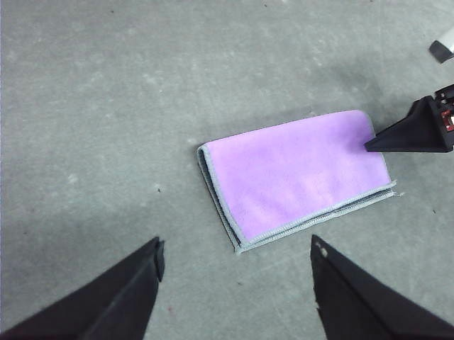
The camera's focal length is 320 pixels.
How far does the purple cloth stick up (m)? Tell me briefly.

The purple cloth rises 0.02 meters from the table.

